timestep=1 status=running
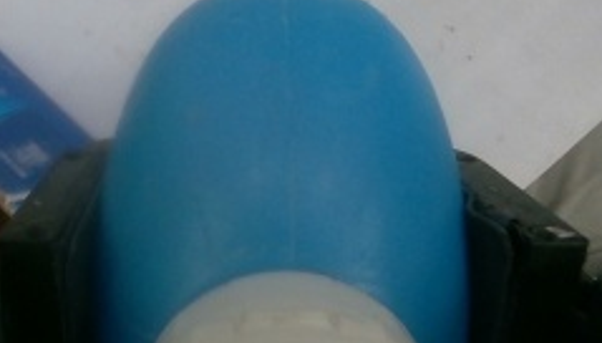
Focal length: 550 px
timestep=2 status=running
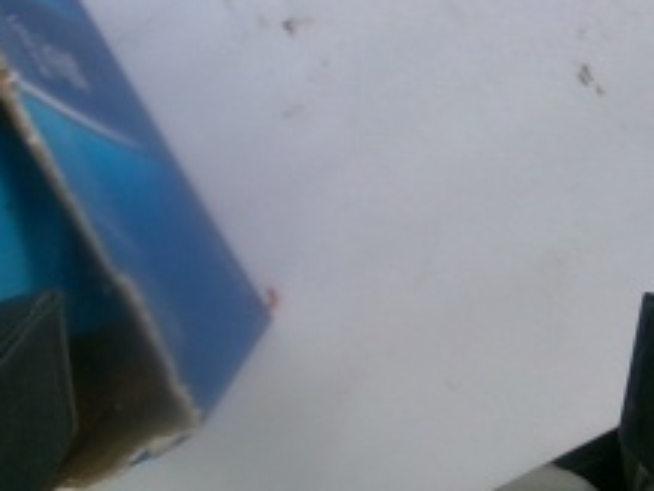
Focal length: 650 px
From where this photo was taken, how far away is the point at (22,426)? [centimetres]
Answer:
7.9 cm.
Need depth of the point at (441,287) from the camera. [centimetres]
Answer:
33.2 cm.
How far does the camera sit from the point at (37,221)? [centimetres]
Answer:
18.0 cm.
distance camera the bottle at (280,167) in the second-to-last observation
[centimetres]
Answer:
7.8 cm.
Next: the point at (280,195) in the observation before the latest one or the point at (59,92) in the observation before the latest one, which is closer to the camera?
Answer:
The point at (280,195) in the observation before the latest one.
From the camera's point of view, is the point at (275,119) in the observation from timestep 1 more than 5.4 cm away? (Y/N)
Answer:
Y.
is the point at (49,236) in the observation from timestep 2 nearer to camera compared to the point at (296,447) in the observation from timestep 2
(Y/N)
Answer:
Y.
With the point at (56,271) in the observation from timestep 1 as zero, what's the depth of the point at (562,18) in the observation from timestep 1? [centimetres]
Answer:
32.9 cm.
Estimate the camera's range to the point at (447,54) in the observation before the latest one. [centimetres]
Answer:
39.9 cm.
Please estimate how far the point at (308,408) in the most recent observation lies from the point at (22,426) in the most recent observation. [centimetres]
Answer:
26.7 cm.
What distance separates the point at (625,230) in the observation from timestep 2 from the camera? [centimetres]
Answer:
32.9 cm.
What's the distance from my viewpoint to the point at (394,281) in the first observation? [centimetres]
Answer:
8.0 cm.
